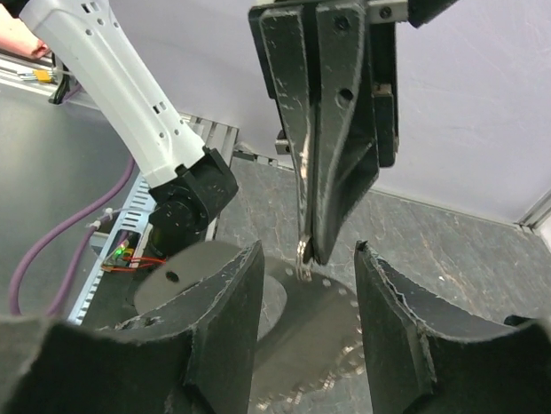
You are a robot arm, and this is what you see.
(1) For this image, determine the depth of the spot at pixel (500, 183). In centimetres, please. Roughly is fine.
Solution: Looks like 81 centimetres.
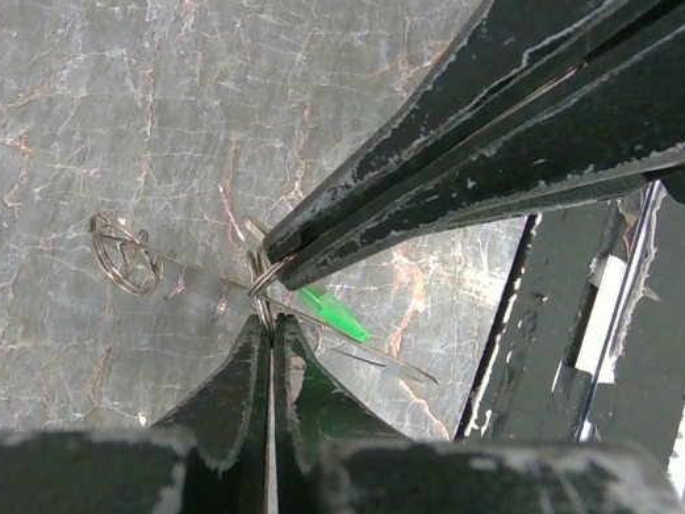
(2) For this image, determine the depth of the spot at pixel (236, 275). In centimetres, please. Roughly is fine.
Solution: Looks like 30 centimetres.
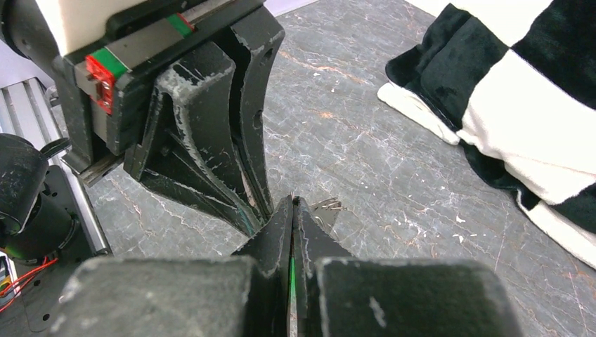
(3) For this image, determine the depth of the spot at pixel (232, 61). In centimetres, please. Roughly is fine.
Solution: Looks like 9 centimetres.
